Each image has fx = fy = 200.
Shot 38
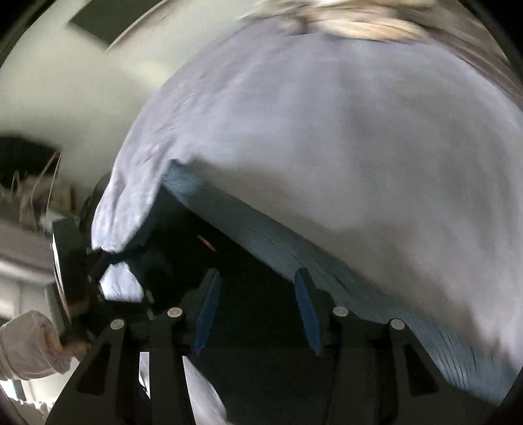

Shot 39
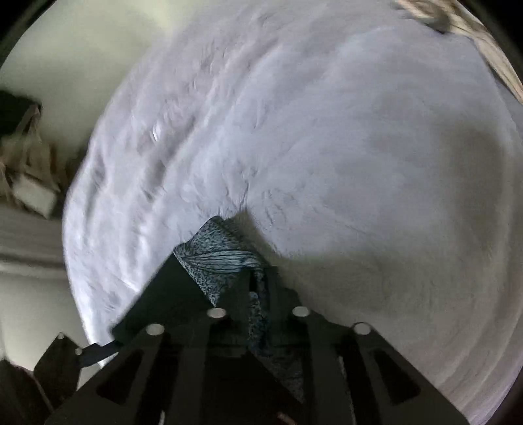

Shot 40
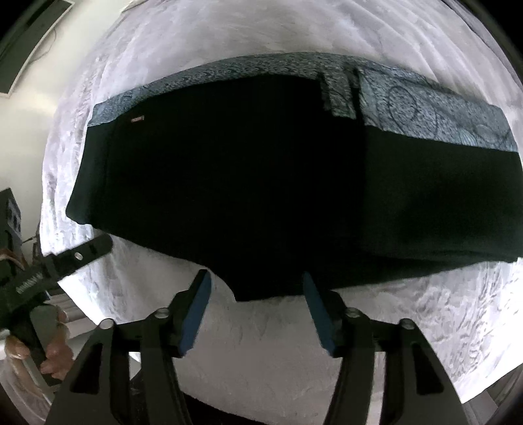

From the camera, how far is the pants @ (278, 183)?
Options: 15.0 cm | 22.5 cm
15.0 cm
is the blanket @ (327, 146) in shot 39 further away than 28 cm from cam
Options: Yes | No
No
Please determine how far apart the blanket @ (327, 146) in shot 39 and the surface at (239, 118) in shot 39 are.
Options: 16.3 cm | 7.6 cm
7.6 cm
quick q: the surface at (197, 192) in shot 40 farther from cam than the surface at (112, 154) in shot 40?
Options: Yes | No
No
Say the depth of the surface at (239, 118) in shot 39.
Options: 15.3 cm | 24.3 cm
15.3 cm
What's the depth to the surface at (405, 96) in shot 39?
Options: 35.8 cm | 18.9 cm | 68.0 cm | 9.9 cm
9.9 cm
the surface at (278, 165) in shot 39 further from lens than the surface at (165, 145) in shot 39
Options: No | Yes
No
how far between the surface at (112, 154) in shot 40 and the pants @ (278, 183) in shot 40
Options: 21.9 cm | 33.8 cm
21.9 cm
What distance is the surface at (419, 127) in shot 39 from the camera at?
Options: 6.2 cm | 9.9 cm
9.9 cm
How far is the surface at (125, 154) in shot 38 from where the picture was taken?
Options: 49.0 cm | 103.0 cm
49.0 cm
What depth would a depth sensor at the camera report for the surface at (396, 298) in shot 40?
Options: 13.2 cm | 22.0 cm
13.2 cm
